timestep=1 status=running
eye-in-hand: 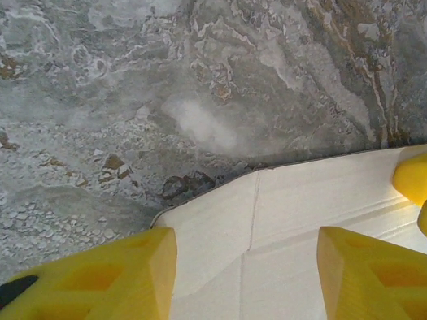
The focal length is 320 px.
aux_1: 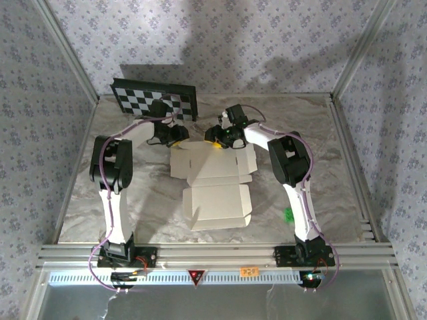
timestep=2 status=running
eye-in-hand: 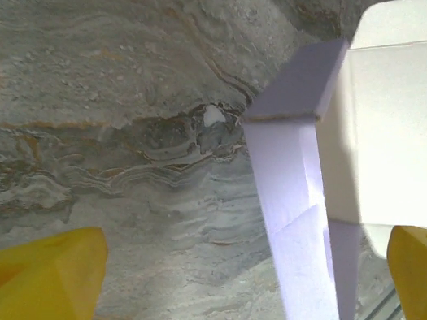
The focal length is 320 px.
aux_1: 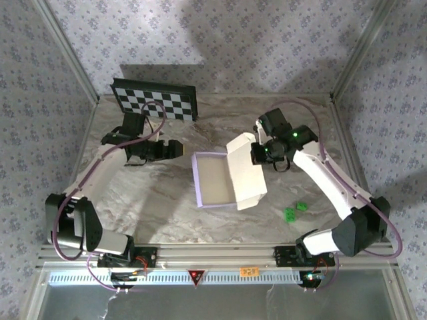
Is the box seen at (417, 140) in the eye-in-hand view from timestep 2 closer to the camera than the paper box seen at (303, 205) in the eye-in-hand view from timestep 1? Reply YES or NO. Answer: NO
